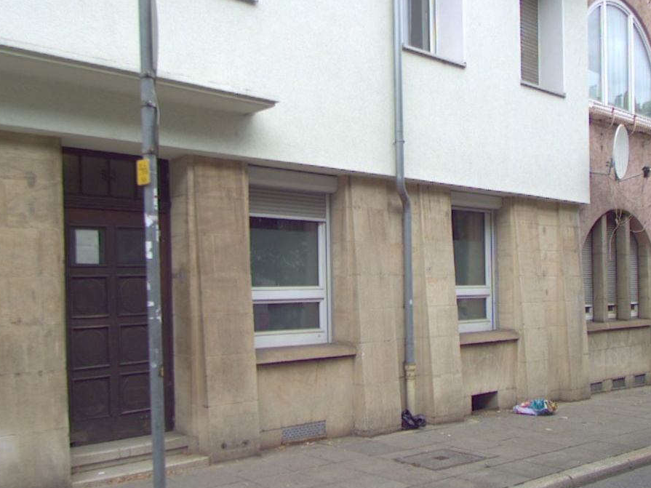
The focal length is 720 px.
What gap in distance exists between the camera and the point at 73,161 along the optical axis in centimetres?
649

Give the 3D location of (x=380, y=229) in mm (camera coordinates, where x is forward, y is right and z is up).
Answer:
(8462, 632, 154)

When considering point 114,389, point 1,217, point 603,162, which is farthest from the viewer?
point 603,162

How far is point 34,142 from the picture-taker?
19.3ft

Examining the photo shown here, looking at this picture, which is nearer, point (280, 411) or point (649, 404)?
point (280, 411)

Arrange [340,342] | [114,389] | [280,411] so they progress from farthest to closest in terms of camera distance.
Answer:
[340,342], [280,411], [114,389]

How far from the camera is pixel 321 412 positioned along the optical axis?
7.75m

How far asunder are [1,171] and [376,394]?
4.51 m

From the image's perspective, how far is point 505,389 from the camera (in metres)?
10.0

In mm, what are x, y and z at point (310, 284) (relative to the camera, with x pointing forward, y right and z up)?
(8225, -169, -448)

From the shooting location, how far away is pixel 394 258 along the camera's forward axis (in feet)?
28.4

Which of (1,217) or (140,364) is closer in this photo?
(1,217)

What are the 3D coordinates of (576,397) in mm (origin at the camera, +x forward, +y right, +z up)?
(10884, 3815, -2251)

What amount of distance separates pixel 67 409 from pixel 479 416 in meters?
5.40

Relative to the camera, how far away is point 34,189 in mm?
5836

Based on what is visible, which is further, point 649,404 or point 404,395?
point 649,404

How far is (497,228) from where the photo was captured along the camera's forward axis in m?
10.5

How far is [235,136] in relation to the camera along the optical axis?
7053mm

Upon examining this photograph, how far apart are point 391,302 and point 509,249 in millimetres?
2769

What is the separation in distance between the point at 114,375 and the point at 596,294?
8683 millimetres

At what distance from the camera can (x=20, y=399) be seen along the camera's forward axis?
18.1 ft

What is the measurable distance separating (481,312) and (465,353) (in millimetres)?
1285

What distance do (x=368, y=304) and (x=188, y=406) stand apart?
2.41 meters
